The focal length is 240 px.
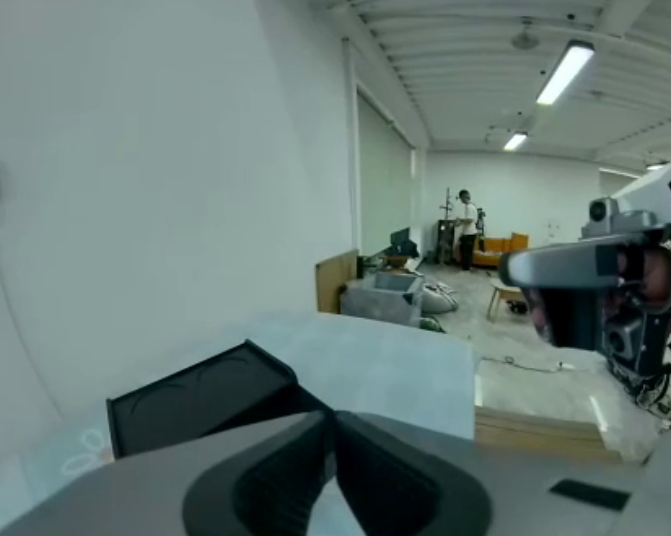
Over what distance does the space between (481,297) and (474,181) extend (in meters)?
2.767

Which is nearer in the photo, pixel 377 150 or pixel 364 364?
pixel 364 364

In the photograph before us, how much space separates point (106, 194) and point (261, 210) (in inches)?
23.98

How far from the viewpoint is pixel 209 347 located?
1.717ft

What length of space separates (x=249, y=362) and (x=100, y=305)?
507 mm

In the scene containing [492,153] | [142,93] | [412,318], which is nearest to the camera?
[142,93]

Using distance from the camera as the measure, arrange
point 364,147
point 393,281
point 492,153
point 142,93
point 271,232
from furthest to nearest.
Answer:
1. point 492,153
2. point 364,147
3. point 393,281
4. point 271,232
5. point 142,93

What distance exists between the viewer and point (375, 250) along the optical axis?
10.636ft

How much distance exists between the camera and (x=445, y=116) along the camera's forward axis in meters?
3.552

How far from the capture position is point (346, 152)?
173.3cm

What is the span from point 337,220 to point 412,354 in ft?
4.352

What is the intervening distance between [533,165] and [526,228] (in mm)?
1350

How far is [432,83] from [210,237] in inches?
126.70

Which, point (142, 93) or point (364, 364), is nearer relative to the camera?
point (364, 364)

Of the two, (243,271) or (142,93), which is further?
(243,271)

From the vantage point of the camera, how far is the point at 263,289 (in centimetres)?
107.5

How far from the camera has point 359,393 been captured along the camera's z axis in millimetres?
374

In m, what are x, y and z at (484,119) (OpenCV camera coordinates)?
(2.414, -2.460, 3.407)

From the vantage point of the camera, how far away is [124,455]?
0.169 m

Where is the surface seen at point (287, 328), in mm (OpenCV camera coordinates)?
(-124, 154, 610)

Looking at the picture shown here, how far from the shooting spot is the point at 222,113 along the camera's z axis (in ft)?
2.608

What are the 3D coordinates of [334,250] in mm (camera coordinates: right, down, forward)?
(-5, -124, 1685)

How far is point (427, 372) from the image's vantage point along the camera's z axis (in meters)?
0.417
